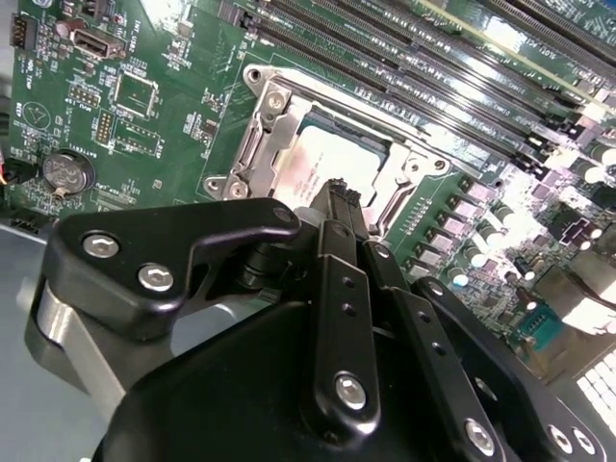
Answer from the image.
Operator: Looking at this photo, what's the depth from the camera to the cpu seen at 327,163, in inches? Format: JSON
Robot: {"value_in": 6.8}
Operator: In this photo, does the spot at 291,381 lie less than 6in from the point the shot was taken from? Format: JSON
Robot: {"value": true}
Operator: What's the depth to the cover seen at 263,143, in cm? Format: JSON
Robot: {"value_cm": 17.1}
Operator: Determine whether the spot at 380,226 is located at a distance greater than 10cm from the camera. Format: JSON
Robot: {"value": true}
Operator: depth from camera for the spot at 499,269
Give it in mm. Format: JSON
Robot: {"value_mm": 210}
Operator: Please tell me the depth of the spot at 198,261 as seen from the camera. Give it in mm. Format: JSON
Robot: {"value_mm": 87}
